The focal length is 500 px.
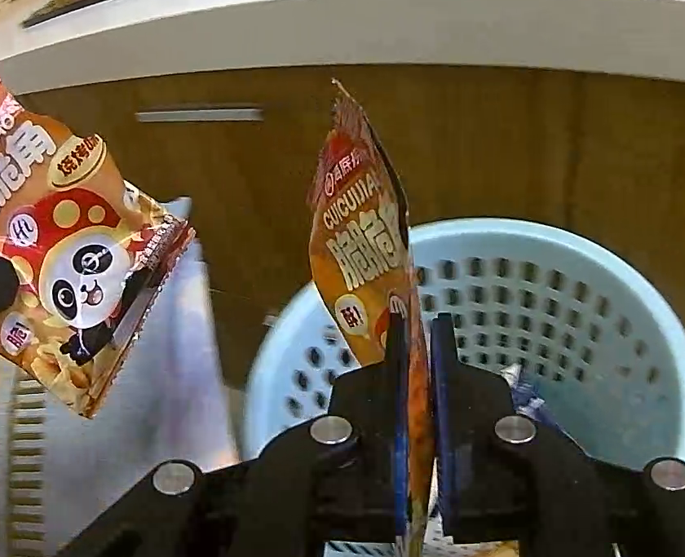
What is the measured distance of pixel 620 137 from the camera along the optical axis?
27.6 cm

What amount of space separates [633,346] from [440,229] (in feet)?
0.523

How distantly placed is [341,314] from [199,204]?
410 millimetres

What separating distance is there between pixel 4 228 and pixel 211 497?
125 mm

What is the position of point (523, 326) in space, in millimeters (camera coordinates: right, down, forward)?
(149, 43, 400)

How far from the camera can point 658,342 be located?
10.26 inches

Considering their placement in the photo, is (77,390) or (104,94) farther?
(104,94)

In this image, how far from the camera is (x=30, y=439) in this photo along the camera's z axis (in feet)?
0.839

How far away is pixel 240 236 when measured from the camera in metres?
0.537

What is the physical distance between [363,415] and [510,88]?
0.844ft

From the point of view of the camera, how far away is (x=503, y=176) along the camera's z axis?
1.124 ft

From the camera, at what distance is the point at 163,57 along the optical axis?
34.8 cm

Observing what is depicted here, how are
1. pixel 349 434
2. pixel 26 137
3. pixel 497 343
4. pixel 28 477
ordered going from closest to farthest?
pixel 349 434 → pixel 26 137 → pixel 28 477 → pixel 497 343

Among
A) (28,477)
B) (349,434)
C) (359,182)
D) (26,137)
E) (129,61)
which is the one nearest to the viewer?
(349,434)

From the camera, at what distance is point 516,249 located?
342 mm

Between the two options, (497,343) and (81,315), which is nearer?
(81,315)

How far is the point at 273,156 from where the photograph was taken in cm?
41.6

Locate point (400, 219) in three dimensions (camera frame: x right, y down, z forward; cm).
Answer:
(1.3, -1.4, 11.6)

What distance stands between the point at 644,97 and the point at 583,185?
0.086 m

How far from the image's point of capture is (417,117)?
1.078 ft

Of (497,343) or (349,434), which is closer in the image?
(349,434)

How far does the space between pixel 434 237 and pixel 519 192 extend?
0.238 feet

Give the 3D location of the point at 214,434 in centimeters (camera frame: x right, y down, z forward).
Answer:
(-6.8, 8.2, 25.1)
